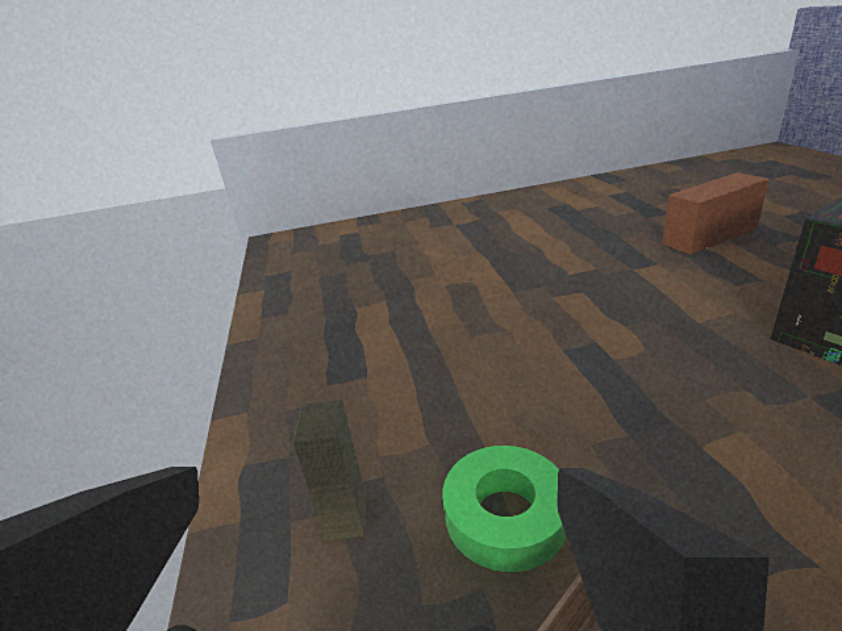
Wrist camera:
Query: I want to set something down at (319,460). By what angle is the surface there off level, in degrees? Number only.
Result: 90
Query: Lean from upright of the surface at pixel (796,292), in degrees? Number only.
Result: 0
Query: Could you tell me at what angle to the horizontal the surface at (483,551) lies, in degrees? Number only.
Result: 89
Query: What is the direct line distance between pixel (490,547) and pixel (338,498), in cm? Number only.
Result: 8.0
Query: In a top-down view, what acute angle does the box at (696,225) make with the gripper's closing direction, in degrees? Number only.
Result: 27
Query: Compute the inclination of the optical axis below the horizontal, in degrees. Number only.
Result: 31
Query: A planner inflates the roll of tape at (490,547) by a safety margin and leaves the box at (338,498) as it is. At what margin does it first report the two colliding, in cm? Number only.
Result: 4.6
